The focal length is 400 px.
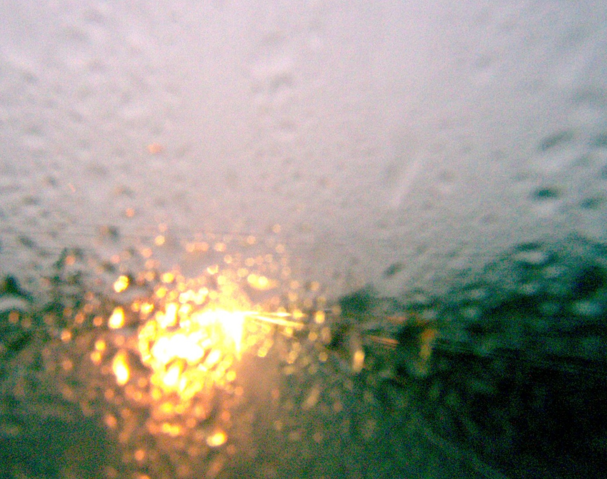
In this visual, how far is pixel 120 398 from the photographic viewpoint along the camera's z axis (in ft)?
22.1

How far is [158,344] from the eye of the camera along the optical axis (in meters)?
17.4

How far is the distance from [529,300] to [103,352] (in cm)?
3045

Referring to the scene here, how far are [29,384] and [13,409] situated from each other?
257 cm

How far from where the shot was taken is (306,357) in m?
12.8

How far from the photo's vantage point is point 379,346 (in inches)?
416

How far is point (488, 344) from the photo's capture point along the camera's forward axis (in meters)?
7.06

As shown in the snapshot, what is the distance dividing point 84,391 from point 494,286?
33.5 m

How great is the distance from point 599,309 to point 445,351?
73.4ft

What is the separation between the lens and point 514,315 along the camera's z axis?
103 ft

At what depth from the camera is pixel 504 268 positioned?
36452 mm

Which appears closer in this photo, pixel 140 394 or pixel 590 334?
pixel 140 394

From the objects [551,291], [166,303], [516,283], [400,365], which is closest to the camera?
[400,365]

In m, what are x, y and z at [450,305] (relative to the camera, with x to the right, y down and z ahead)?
(13.38, 6.62, 40.90)

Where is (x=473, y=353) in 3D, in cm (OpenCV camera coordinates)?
(309, 219, 797)

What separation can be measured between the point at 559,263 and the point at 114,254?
4062 centimetres

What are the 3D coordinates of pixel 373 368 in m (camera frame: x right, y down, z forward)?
(1.63, 3.17, 9.85)

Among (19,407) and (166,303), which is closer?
(19,407)

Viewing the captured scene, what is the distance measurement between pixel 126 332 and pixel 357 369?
844 inches

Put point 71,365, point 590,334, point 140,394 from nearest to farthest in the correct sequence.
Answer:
point 140,394
point 71,365
point 590,334

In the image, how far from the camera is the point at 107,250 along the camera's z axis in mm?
39641

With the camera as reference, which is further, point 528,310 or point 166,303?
point 166,303

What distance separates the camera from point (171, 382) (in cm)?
834
